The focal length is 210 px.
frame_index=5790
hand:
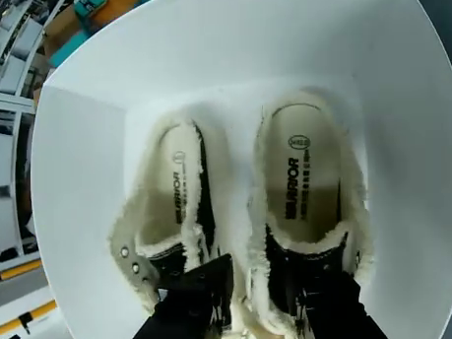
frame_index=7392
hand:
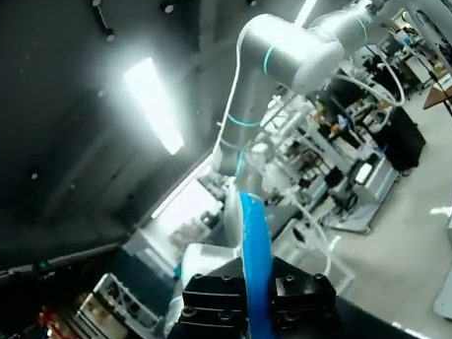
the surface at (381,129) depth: 1531mm
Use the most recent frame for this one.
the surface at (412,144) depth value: 1406mm
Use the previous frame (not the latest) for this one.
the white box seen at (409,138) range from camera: 87mm
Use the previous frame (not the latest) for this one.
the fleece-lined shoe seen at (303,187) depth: 160mm
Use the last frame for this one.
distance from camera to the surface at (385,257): 1015mm
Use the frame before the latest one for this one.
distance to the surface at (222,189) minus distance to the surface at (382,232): 63mm
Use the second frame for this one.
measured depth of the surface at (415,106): 2170mm
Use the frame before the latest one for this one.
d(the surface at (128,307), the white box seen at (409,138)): 349mm
